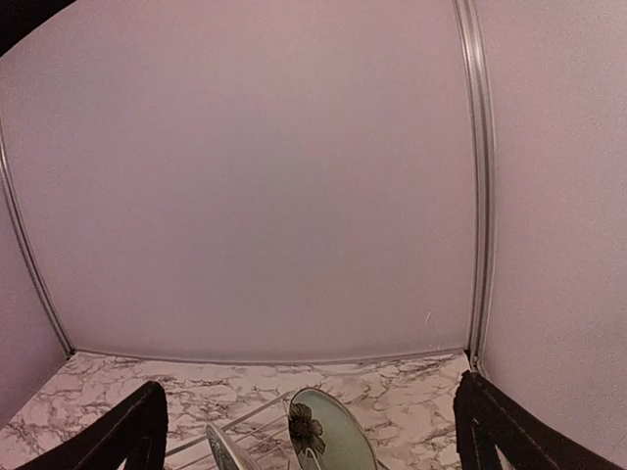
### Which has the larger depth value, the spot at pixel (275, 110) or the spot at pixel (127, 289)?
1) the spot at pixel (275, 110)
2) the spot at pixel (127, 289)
2) the spot at pixel (127, 289)

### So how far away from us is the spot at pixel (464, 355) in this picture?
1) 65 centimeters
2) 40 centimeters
1) 65 centimeters

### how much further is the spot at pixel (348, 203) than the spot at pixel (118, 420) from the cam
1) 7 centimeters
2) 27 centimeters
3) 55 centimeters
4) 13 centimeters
3) 55 centimeters

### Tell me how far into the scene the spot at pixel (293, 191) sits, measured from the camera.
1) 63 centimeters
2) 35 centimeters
1) 63 centimeters

